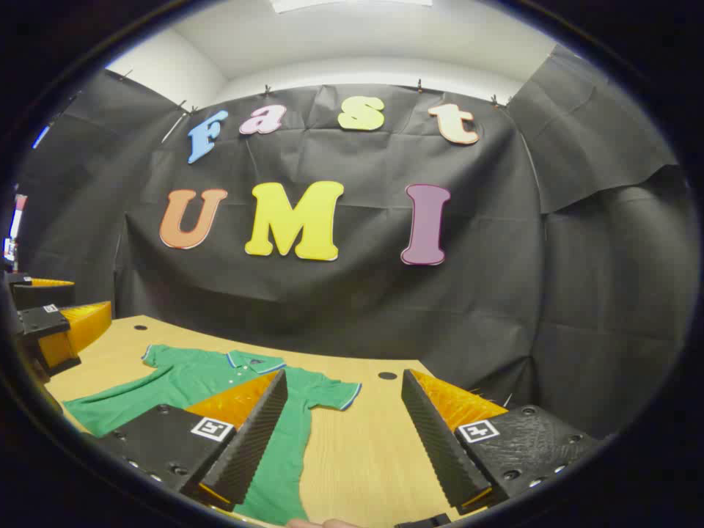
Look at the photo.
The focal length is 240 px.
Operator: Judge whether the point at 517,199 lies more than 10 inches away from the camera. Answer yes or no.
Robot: Yes
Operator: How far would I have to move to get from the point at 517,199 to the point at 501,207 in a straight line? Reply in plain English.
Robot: Around 3.4 inches.
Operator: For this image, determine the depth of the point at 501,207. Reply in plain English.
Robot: Somewhere near 27.5 inches.
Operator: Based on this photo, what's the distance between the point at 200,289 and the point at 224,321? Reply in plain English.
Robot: About 6.7 inches.
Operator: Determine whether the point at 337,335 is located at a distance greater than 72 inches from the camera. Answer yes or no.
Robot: No
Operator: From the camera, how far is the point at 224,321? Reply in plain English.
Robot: Somewhere near 29.7 inches.
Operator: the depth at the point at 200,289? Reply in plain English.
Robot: 29.8 inches from the camera.
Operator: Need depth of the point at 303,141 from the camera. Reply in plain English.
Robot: 32.5 inches.
